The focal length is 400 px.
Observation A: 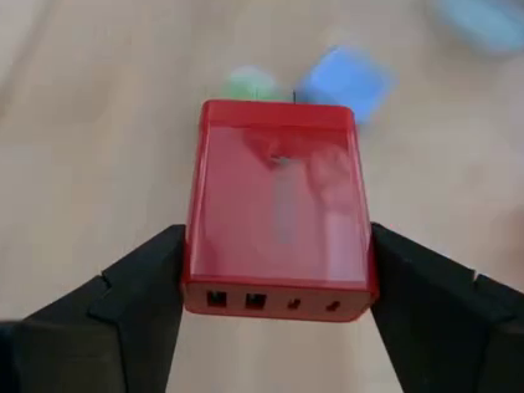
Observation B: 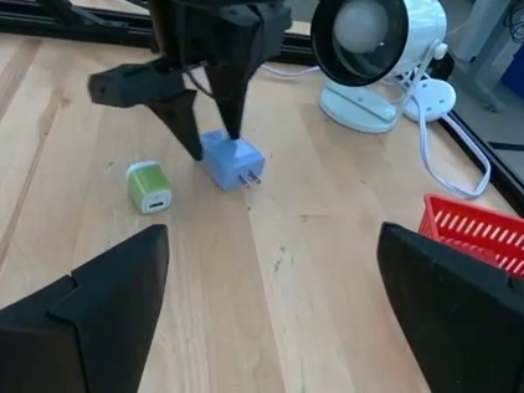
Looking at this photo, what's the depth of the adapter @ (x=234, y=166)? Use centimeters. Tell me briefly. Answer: The adapter @ (x=234, y=166) sits about 35.4 centimetres away.
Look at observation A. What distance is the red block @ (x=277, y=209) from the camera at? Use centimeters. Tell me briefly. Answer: The red block @ (x=277, y=209) sits about 9.2 centimetres away.
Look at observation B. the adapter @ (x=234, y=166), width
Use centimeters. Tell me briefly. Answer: Close to 5.3 centimetres.
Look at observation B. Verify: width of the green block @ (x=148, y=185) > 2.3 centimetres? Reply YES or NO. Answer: YES.
